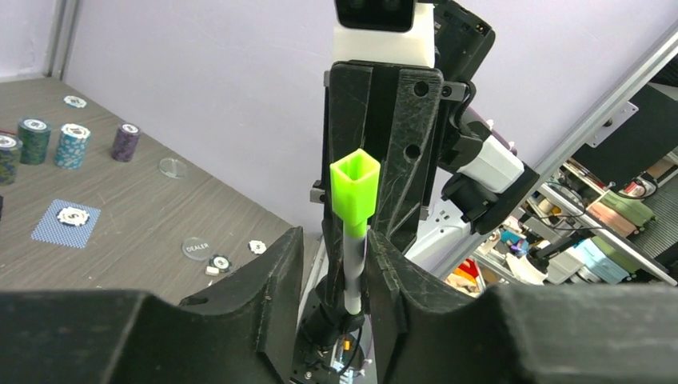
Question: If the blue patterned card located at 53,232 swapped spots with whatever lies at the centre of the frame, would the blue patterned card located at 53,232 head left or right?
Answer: right

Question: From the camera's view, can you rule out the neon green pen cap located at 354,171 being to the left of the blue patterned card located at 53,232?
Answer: yes

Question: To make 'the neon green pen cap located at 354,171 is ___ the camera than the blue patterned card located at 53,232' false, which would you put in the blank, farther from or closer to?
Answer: farther from

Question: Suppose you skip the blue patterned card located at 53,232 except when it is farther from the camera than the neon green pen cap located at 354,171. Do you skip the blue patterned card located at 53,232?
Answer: no

